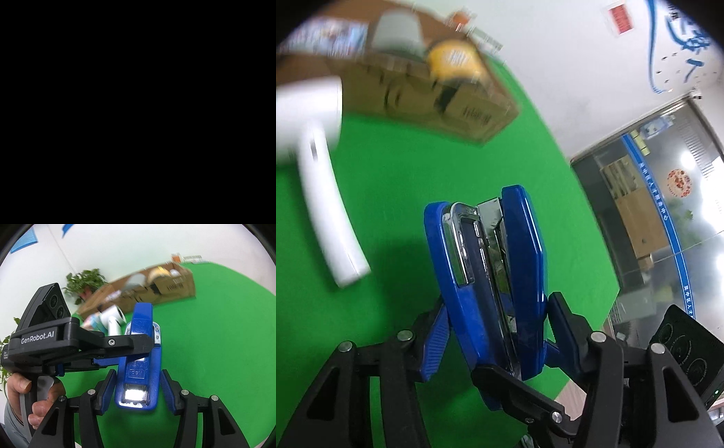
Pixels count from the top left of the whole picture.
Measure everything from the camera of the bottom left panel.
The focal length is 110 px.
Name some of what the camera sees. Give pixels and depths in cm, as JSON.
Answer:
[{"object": "cardboard box", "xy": [172, 287], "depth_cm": 28.0}]

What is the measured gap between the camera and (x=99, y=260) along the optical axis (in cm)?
82.4

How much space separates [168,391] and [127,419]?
0.096 meters

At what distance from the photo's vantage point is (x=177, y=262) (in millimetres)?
730

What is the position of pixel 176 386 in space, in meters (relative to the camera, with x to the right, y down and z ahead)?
(0.034, 0.038, 0.083)

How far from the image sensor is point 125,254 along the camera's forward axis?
775 mm

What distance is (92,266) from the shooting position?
87.0 cm

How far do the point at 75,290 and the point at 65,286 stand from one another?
0.136 meters

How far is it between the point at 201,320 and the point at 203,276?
0.371 meters

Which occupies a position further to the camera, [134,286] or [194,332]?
[134,286]

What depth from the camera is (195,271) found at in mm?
471

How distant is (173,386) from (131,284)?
333 millimetres

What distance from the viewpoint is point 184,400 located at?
6.5 cm

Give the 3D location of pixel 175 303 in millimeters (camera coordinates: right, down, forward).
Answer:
(113, -118, 291)

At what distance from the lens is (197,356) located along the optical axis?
0.507ft

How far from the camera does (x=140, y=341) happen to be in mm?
102

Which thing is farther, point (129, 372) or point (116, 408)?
point (116, 408)

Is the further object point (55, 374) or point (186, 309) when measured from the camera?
point (186, 309)
